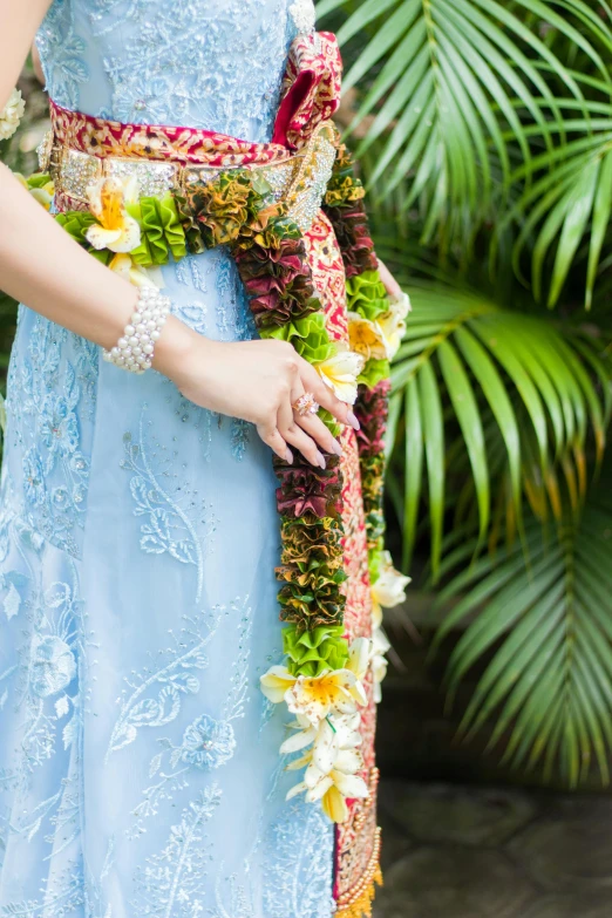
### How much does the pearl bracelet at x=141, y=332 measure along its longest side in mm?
62

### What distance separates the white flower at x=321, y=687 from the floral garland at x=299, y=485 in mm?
167

